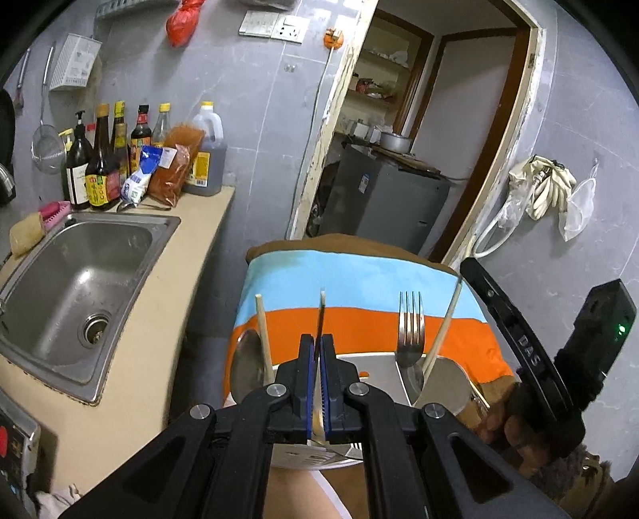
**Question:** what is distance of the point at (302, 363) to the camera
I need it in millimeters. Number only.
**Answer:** 93

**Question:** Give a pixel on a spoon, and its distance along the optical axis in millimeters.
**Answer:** (245, 367), 107 millimetres

